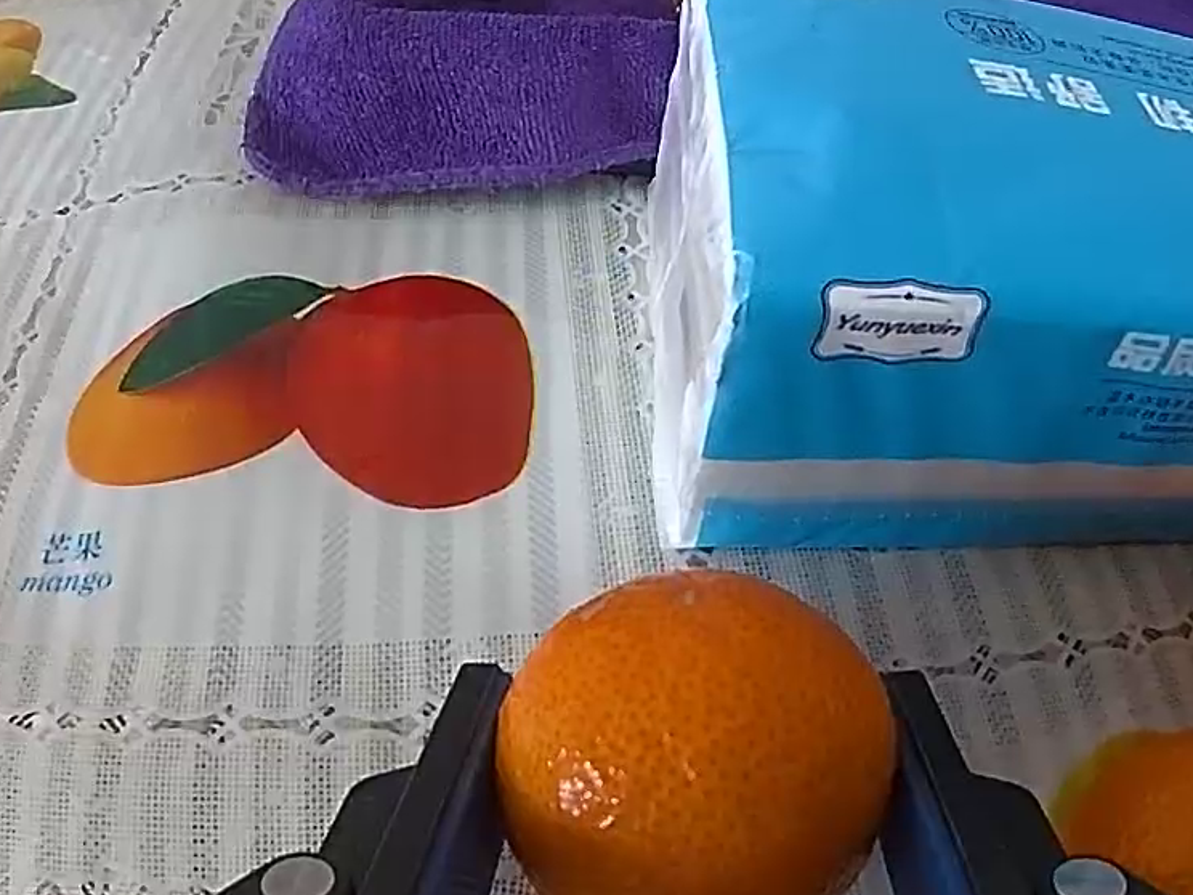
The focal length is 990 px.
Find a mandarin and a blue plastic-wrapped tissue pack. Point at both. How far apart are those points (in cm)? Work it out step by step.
Mandarin: pixel (693, 746), depth: about 8.7 cm
Blue plastic-wrapped tissue pack: pixel (996, 268), depth: about 10.7 cm
Difference across the image: about 5.8 cm
Depth difference = 10.7 - 8.7 = 2.0 cm
Straight-line distance = sqrt(difference across the image^2 + depth difference^2) = sqrt(5.8^2 + 2.0^2) = 6.1 cm
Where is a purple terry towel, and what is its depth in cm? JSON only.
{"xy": [497, 37], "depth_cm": 16.7}
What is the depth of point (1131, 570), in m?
0.15
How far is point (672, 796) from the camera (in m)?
0.08
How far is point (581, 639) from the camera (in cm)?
9.6
